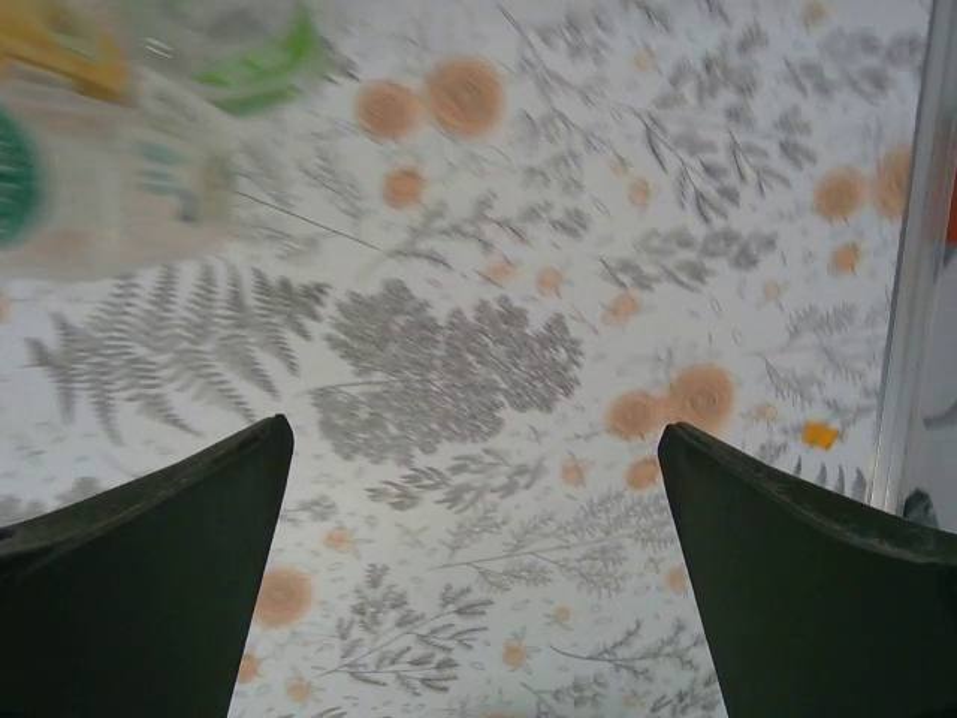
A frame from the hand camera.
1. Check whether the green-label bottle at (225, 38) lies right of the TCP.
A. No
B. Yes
A.
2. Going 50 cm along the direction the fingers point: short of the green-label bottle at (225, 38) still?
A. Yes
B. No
B.
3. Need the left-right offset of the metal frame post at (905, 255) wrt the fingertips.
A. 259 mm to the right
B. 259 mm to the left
A.
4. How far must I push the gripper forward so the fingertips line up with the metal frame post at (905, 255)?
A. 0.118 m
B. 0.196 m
B.
